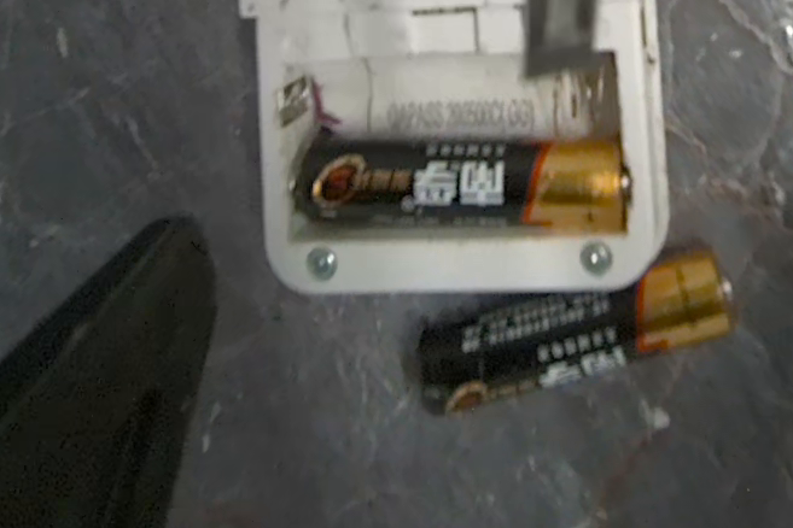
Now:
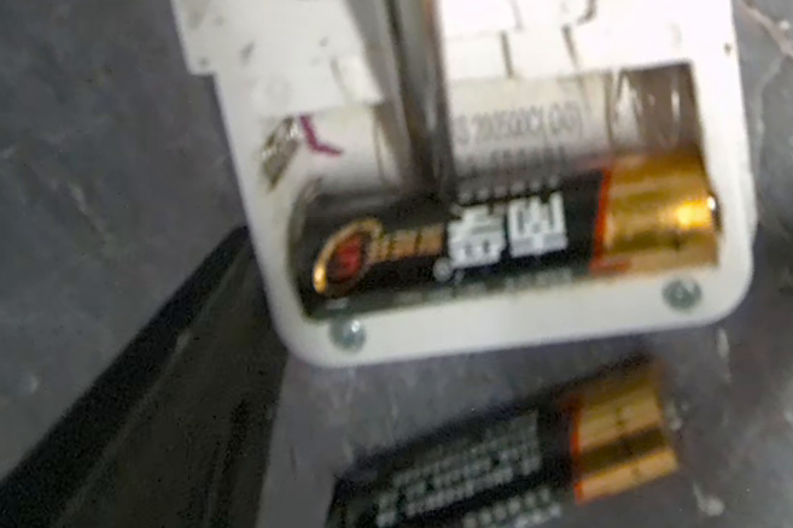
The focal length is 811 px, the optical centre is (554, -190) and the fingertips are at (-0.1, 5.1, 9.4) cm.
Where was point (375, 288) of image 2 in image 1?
[358, 205]
